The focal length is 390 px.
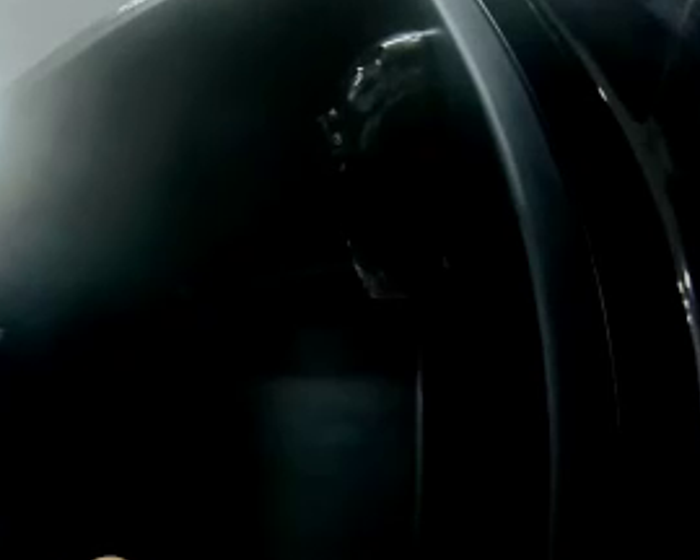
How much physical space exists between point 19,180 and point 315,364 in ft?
1.03

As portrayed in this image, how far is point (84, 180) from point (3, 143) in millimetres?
65

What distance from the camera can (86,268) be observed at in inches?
12.18

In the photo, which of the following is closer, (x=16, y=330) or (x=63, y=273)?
(x=16, y=330)

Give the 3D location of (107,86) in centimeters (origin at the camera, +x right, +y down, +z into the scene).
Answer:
(-13.2, -12.7, 20.9)

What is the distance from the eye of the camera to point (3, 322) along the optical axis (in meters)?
0.21

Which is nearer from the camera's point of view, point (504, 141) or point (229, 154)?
point (504, 141)

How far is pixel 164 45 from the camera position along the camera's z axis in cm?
20.0

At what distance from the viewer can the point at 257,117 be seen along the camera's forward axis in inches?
9.60

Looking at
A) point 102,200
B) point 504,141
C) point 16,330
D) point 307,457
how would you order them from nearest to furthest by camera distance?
1. point 504,141
2. point 16,330
3. point 102,200
4. point 307,457

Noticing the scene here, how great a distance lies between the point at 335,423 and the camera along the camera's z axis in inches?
14.49

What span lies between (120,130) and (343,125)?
0.483 feet

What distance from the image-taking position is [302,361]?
15.76 inches

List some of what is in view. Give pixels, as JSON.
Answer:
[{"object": "dark glass door", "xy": [696, 270]}]

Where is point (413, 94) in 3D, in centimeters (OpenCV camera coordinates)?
(2.9, -7.6, 17.4)

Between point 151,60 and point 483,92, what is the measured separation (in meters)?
0.18

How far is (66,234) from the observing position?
28.1cm

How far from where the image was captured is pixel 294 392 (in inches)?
15.23
